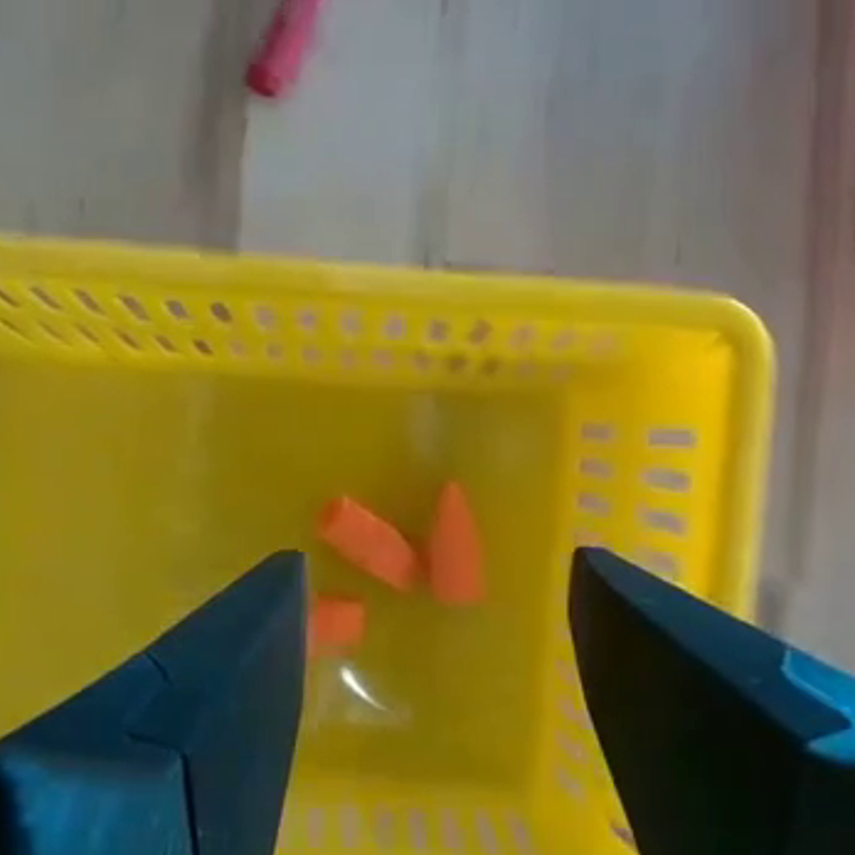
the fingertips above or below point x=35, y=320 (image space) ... below
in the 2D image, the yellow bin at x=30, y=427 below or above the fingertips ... above
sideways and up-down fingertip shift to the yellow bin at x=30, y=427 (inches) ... 3 to the left, 0 up
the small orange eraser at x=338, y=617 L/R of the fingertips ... left
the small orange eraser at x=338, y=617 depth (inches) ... 6
